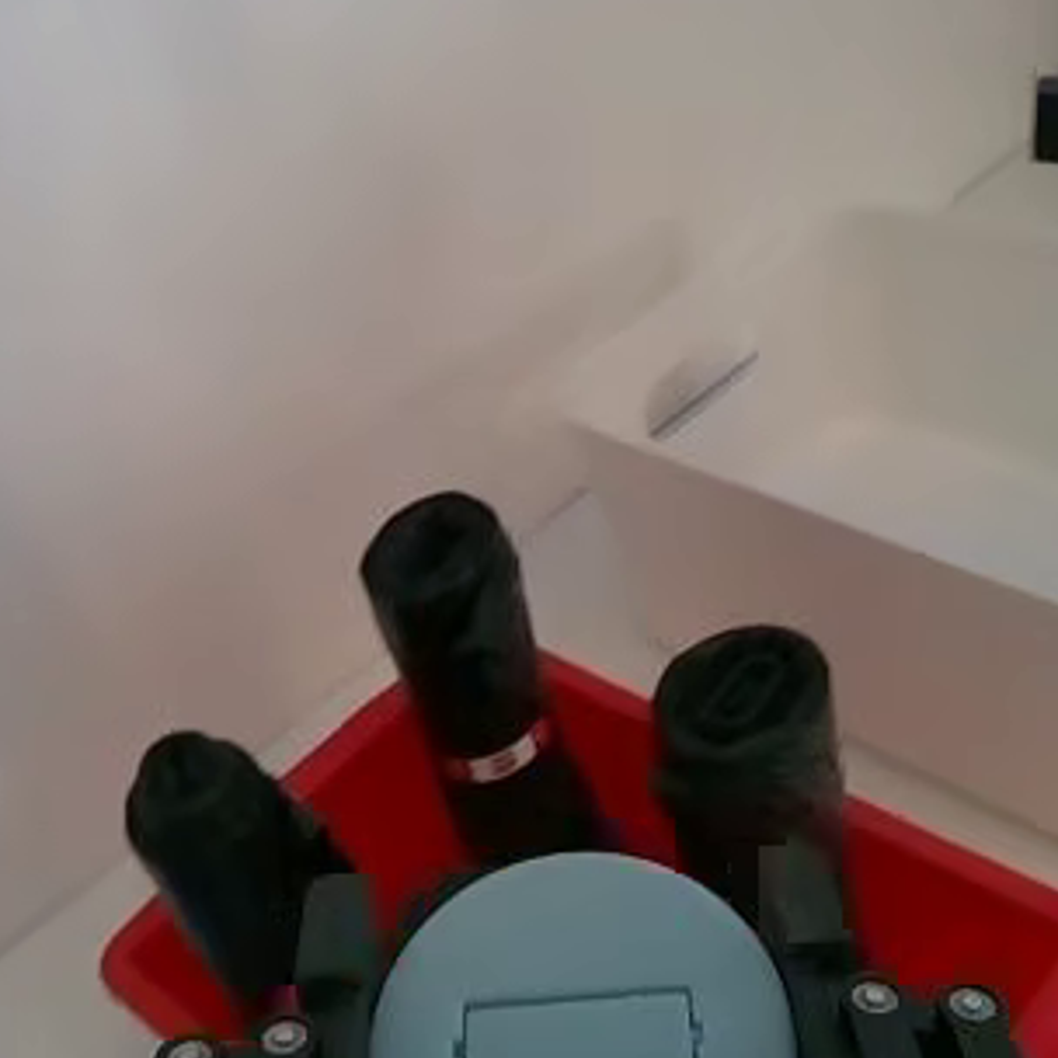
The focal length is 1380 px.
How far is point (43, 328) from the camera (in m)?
0.454
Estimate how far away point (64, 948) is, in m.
0.512
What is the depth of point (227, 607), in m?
0.545
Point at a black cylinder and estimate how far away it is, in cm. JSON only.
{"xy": [234, 850], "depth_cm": 33.4}
